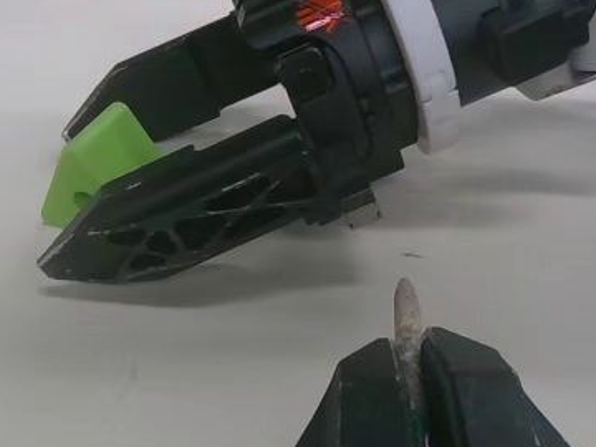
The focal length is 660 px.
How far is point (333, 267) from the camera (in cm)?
18.3
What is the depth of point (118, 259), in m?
0.169
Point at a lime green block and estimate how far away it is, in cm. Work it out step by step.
Pixel: (96, 174)
Endpoints: (45, 197), (141, 126)
Span in the image = sqrt((141 - 45)**2 + (197 - 126)**2) = 119 px
Real span ~ 3.4 cm
Distance from the camera = focal length * real span / span in the image = 660 * 3.4 / 119 = 18.9 cm
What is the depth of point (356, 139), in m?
0.163
